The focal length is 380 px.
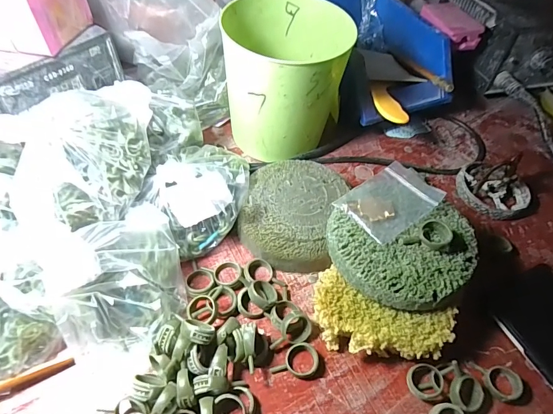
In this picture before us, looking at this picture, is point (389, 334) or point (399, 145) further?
point (399, 145)

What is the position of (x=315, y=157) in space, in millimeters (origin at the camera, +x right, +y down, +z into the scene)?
(40, -51, 397)

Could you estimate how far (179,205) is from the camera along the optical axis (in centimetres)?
30.2

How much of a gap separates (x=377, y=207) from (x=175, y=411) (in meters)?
0.20

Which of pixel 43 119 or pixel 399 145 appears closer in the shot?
pixel 43 119

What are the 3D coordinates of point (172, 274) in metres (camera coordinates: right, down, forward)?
(-0.081, 0.053, 0.289)

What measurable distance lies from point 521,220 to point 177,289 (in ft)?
1.08

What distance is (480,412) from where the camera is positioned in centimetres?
26.0

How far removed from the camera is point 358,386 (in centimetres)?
26.4

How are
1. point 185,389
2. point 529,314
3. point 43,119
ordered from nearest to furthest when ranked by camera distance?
1. point 185,389
2. point 43,119
3. point 529,314

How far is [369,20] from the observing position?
0.49m

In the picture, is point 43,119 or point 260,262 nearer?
point 43,119

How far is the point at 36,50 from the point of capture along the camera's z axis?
310 mm

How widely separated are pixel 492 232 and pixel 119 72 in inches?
15.26

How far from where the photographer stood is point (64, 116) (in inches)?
10.48

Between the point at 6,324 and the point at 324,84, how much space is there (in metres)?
0.29

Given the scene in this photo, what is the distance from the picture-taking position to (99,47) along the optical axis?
349mm

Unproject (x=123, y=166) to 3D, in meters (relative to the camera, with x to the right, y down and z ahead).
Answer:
(-0.113, -0.030, 0.278)

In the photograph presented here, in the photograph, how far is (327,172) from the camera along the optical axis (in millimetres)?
342

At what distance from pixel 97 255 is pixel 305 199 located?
0.540ft

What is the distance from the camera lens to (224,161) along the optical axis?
319 millimetres

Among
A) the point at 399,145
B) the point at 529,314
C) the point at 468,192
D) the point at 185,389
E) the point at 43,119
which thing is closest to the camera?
the point at 185,389

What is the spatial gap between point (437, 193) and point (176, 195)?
20.1cm
